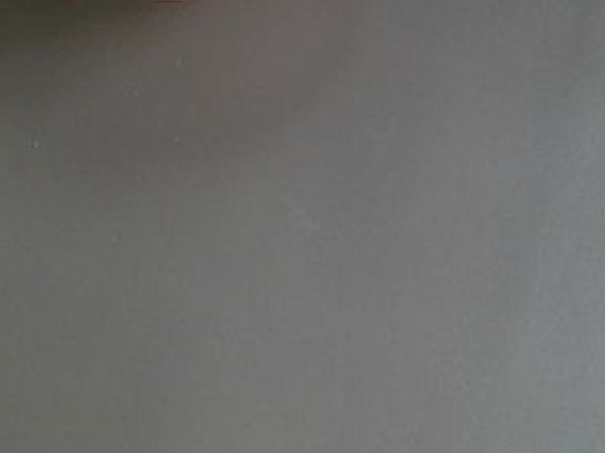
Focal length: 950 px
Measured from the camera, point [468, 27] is 18.0 in away.
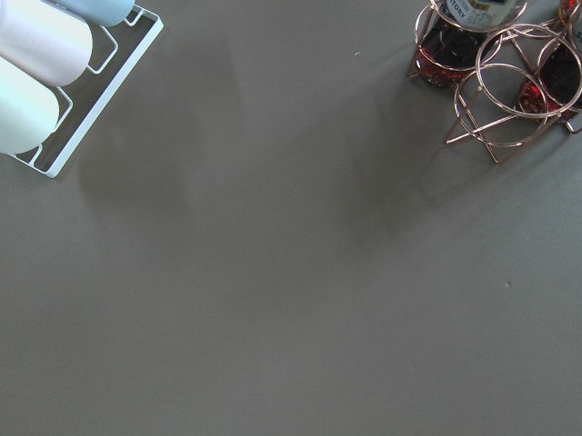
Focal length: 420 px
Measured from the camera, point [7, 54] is 14.3 in away.
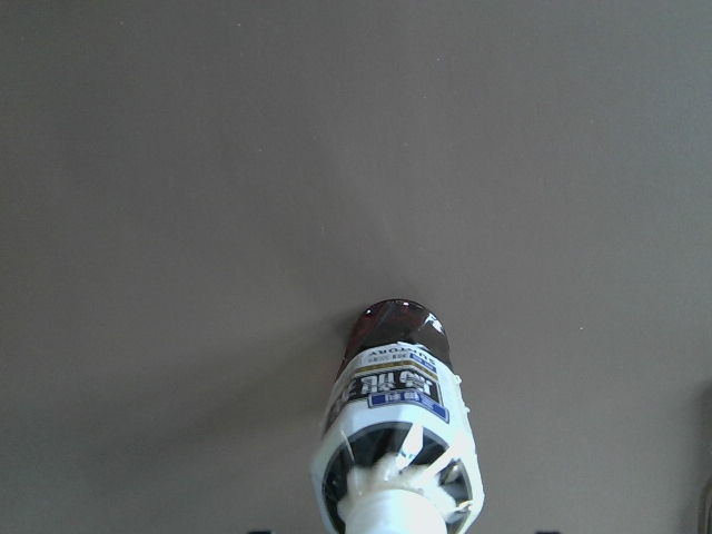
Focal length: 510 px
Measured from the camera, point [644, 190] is 12.6 in away.
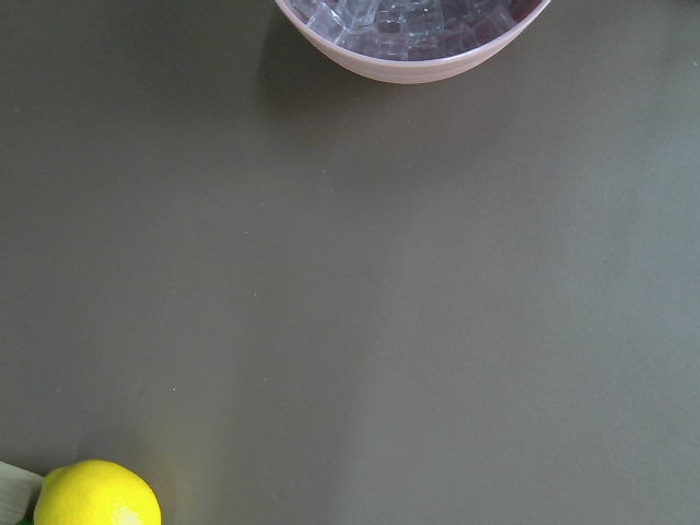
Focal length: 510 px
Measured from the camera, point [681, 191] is 14.4 in away.
